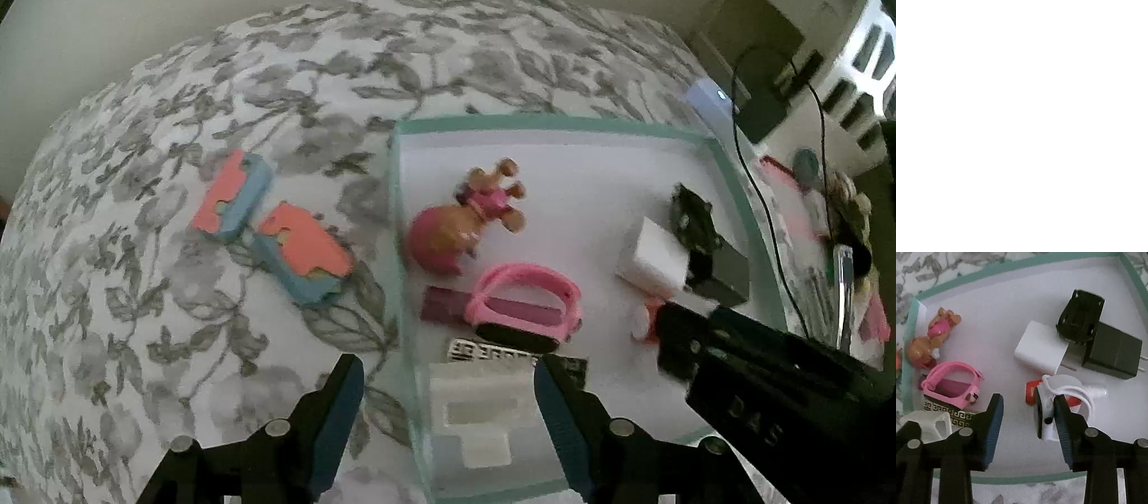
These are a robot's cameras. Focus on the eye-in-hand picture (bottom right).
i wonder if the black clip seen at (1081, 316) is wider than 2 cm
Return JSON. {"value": true}
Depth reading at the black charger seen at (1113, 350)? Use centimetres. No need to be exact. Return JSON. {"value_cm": 15}
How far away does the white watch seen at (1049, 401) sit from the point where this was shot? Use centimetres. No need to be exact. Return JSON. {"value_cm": 12}
